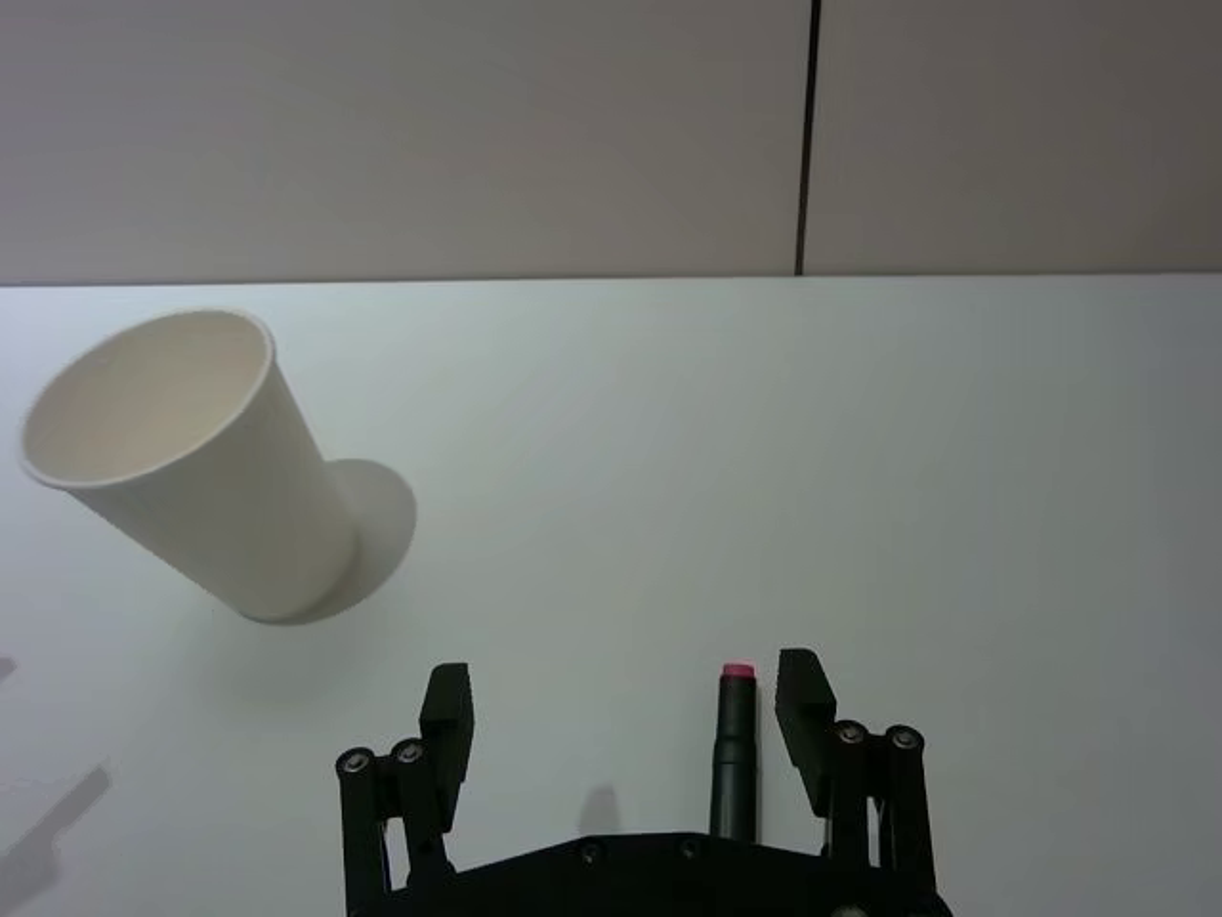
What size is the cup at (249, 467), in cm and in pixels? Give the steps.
Real size ~ 12.6 cm
Endpoints: (81, 358), (355, 535)
Size in pixels = sqrt((355 - 81)**2 + (535 - 358)**2) = 326 px
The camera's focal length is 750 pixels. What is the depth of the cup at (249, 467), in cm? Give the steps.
Distance from the camera = focal length * real size / size in pixels = 750 * 12.6 / 326 = 29.0 cm
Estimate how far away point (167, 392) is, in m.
0.30
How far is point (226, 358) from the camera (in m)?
0.30
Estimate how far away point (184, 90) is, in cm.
39.1
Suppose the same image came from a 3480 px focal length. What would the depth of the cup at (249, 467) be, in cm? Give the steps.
Distance from the camera = focal length * real size / size in pixels = 3480 * 12.6 / 326 = 134.5 cm
